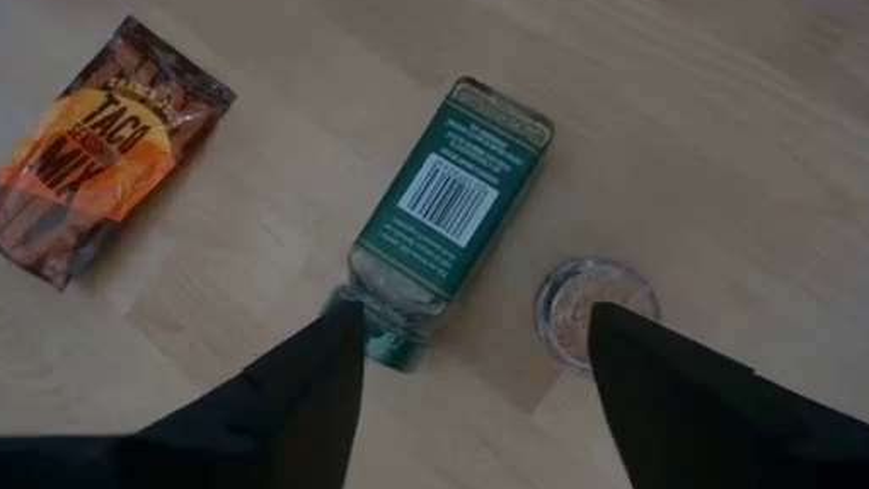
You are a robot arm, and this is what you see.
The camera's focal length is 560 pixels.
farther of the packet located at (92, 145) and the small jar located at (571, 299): the packet
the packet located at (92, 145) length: 0.124 metres
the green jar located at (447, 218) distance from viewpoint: 0.196 metres
